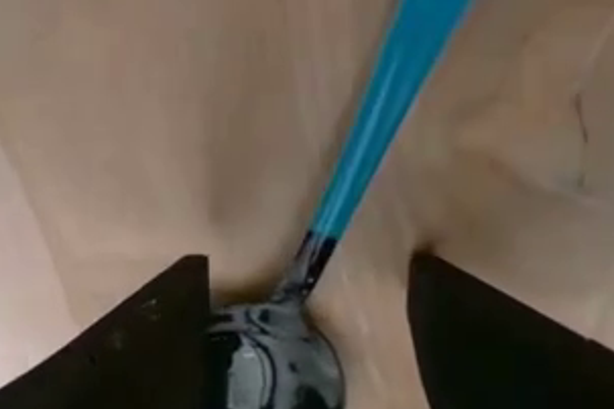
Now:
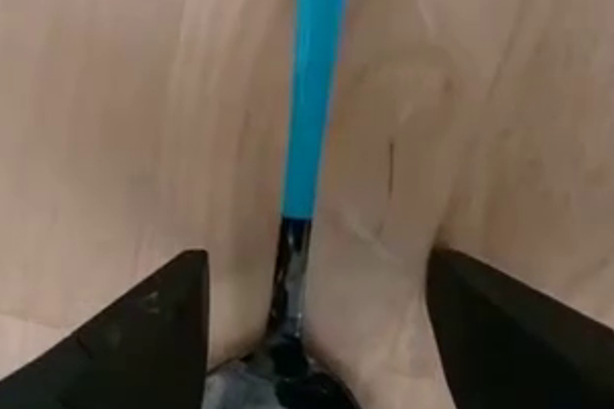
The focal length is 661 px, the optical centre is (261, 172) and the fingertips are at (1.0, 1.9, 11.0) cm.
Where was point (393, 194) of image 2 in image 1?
[589, 145]
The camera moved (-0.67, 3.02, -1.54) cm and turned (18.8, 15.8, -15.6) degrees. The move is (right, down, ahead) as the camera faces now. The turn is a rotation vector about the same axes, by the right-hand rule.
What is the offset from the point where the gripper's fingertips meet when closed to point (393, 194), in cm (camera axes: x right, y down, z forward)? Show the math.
Match in image 1: (589, 145)
Lens distortion: small
Corrected for the turn = (589, 145) rotated by (-18.8, -15.8, 15.6) degrees = (364, 422)
Disparity in y = 422 − 194 = 228 px
Pixels from centre = 422 − 172 = 250 px
Depth = (focal length × move down − pixels from centre × move ahead) ÷ disparity = (661 × 3.02 − 250 × (-1.54)) ÷ 228 = (1996.22 − (-385)) ÷ 228 = 2381.22 ÷ 228 = 10.4 cm
Right of the camera = (x − centre x) × depth ÷ focal length = (393 − 261) × 10.4 ÷ 661 = 2.1 cm
Down from the camera = (y − centre y) × depth ÷ focal length = (194 − 172) × 10.4 ÷ 661 = 0.3 cm
Offset = (right, down, depth) − fingertips = (2.1, 0.3, 10.4) − (1.0, 1.9, 11.0) = (1.1, -1.6, -0.6) cm
Between the fingers? maybe
